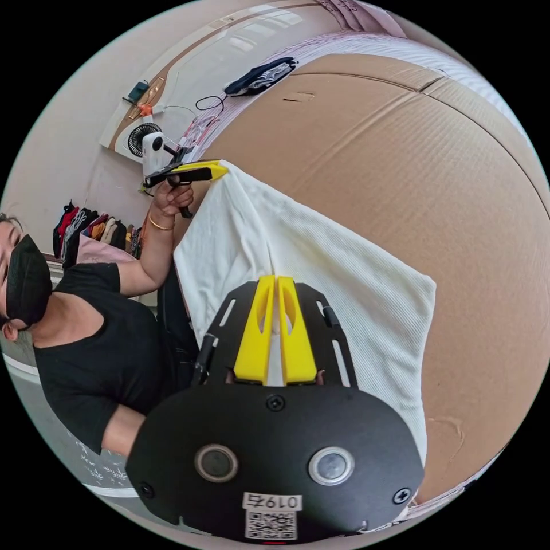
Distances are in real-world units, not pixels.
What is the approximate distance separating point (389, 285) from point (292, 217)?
7.63 inches

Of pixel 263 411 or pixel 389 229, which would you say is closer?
pixel 263 411

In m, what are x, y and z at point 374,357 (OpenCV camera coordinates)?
(0.143, 0.108, 0.187)

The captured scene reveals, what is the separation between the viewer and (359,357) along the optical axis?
20.0cm

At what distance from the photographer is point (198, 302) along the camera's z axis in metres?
0.42

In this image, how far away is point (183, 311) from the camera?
2.551 feet

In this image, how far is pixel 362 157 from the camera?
0.755 ft

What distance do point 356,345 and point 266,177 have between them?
411 mm

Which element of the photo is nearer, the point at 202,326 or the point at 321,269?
the point at 321,269

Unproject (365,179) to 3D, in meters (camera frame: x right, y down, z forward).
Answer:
(0.164, -0.183, 0.227)

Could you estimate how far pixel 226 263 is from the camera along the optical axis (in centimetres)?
36.0

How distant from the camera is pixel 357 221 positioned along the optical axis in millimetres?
232

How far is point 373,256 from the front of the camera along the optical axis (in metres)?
0.19

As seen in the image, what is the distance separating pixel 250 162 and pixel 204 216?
21.9 cm

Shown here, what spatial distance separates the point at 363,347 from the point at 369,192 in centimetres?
25.0

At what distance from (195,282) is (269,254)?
0.901 ft

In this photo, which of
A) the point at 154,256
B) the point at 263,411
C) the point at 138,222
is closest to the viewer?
the point at 263,411

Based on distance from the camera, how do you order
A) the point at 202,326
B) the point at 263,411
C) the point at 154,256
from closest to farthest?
1. the point at 263,411
2. the point at 202,326
3. the point at 154,256

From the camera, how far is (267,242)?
29.9cm

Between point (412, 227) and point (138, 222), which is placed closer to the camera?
point (412, 227)

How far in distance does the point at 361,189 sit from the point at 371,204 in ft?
0.12

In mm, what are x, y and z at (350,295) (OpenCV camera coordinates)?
(112, 20, 219)

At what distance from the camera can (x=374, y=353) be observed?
0.19 meters
